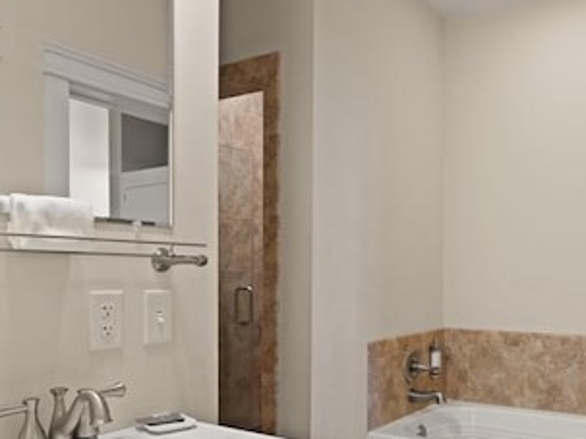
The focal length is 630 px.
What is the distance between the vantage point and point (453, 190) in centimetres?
351

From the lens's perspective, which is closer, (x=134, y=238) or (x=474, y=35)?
(x=134, y=238)

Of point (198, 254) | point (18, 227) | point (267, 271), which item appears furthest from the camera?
point (267, 271)

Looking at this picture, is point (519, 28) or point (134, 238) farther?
point (519, 28)

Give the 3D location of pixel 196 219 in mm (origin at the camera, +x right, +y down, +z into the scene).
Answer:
(-253, 6, 1771)

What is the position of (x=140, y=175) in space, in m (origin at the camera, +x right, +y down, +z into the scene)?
(-0.37, -0.10, 1.66)

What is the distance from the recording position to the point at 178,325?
1.69 m

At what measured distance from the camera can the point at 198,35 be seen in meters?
1.82

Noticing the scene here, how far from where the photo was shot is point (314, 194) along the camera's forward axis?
102 inches

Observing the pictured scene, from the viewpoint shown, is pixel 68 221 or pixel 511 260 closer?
pixel 68 221

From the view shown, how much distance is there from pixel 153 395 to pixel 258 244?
137 cm

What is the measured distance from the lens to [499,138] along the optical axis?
336 centimetres

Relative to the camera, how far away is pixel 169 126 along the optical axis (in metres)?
1.73

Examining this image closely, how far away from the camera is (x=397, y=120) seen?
10.2 feet

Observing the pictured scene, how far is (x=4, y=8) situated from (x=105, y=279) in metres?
0.60

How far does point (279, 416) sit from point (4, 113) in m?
1.63

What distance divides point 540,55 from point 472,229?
3.20ft

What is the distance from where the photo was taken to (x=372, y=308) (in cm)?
284

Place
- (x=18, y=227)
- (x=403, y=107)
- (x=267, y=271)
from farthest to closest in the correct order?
1. (x=403, y=107)
2. (x=267, y=271)
3. (x=18, y=227)

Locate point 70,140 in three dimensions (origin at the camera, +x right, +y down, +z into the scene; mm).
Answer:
(-491, -171, 1537)

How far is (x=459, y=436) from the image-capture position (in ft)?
10.3

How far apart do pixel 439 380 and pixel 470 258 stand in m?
0.70

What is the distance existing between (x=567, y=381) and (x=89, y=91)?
259cm
